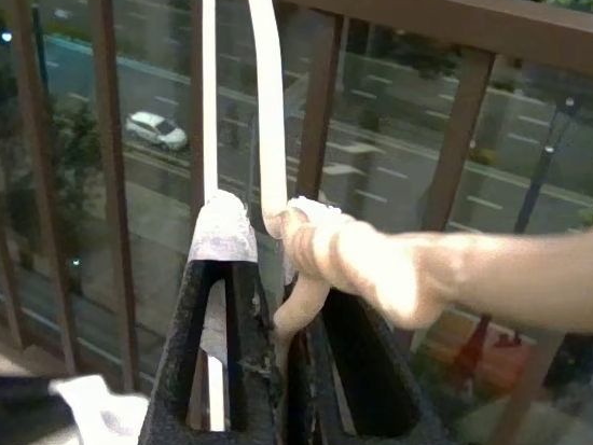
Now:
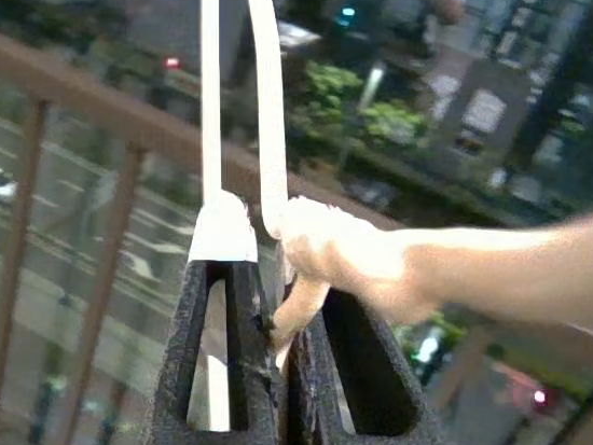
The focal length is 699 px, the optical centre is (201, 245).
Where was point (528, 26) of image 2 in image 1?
out of view
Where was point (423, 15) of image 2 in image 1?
out of view
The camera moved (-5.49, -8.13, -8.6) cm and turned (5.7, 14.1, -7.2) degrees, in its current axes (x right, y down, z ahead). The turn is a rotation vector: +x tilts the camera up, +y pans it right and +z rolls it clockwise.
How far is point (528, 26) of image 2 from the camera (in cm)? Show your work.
In image 1: out of view, so can't triangulate
Depth by eye ≈ 55.5 cm
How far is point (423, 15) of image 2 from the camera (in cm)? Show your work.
In image 1: out of view, so can't triangulate
Depth by eye ≈ 58.8 cm
